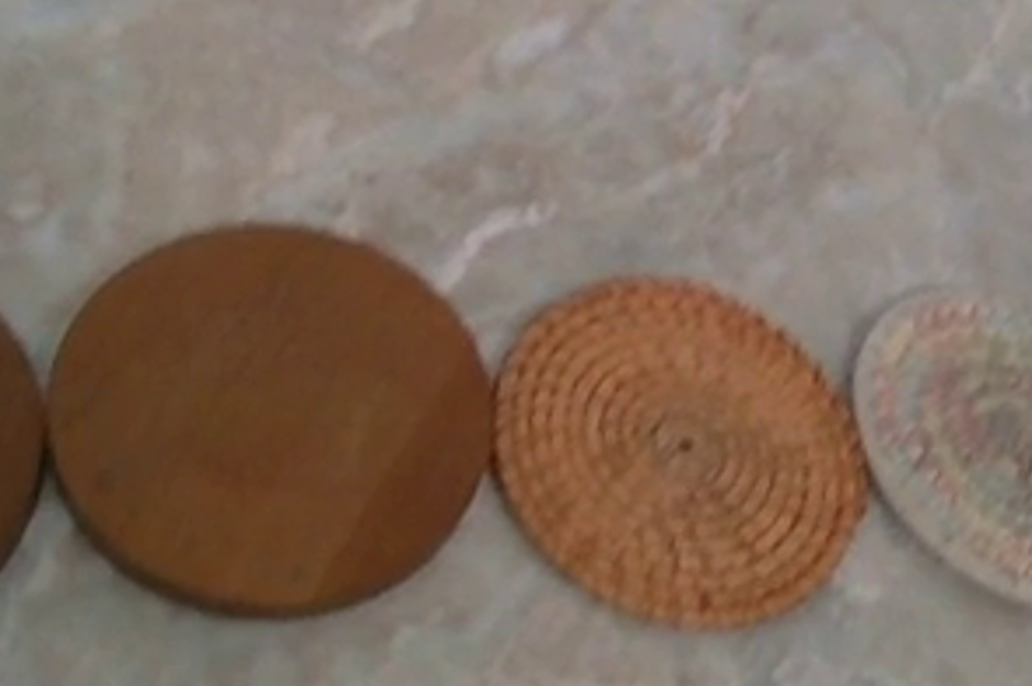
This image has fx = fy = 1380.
1. In which direction, left or right, would the brown wooden coaster at pixel column 267, row 414 travel across the frame if it were brought toward the middle?
right
2. Would the test x < width / 2 evaluate to true for the woven orange coaster at pixel column 680, row 449?
no
